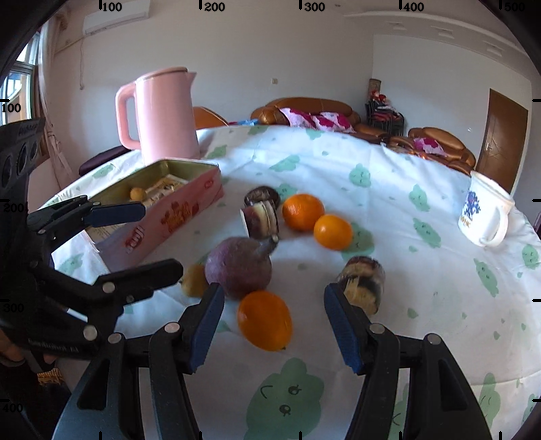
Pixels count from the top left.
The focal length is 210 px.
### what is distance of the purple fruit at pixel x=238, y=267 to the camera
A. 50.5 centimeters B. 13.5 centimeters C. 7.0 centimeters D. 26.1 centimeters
B.

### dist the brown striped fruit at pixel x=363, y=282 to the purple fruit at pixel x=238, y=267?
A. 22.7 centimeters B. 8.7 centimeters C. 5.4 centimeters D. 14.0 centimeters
B.

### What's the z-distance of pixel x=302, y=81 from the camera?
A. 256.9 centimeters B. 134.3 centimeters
A.

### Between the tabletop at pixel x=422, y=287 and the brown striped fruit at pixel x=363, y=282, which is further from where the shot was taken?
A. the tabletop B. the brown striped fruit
A.

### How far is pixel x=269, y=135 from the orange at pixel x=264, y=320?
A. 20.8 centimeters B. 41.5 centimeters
B.

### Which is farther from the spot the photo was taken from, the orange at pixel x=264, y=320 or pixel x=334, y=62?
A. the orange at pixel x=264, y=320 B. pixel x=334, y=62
B.

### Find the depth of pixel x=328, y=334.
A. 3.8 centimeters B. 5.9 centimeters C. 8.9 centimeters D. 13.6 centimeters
D.

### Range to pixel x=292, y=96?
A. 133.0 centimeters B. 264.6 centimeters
B.

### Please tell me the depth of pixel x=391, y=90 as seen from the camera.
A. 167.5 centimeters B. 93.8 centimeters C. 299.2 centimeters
C.

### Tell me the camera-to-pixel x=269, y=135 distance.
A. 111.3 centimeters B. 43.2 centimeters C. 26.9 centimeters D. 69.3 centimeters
B.

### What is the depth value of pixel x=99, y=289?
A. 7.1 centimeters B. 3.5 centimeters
A.

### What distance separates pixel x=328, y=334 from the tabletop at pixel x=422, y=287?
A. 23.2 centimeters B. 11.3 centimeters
B.

